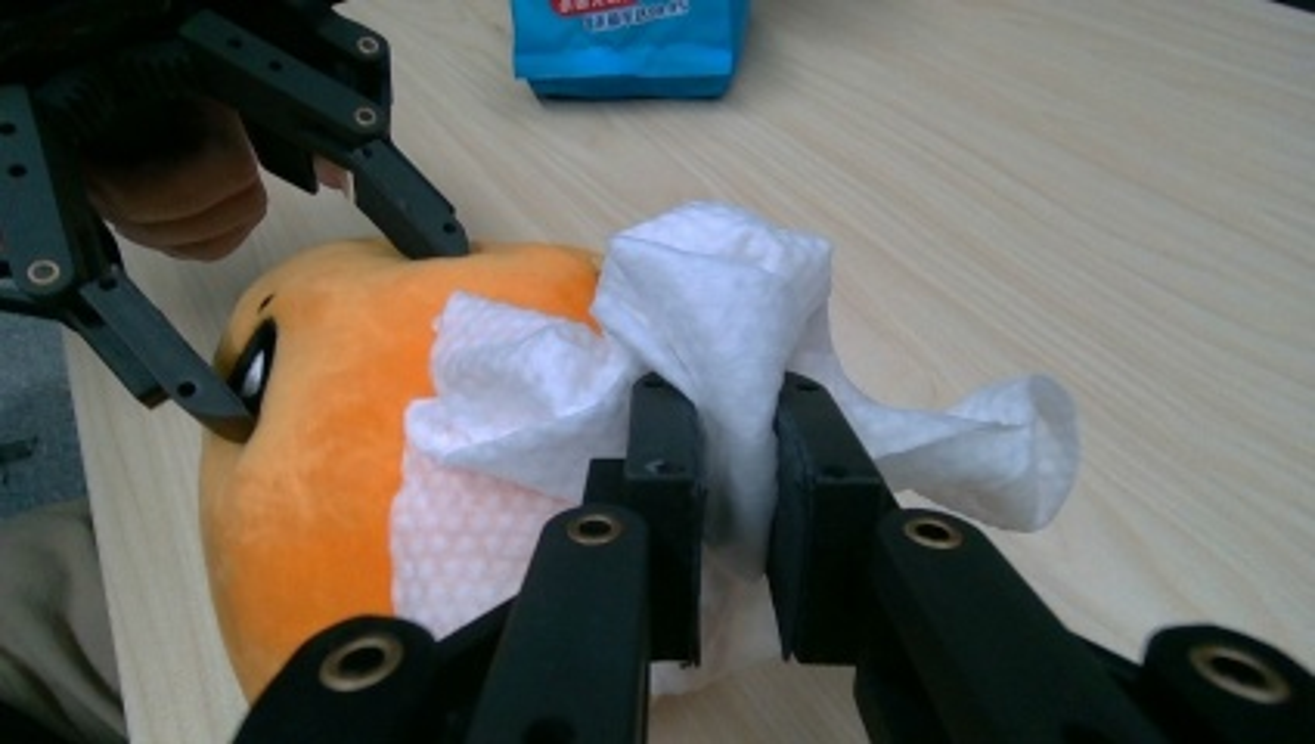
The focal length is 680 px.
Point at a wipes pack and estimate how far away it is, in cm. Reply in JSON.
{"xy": [600, 48], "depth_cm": 33.0}
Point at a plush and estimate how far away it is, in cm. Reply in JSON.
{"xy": [339, 308], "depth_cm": 13.8}
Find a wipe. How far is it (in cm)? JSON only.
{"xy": [714, 286], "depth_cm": 8.7}
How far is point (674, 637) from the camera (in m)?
0.07
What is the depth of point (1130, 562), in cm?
18.7
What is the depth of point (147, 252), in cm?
30.6
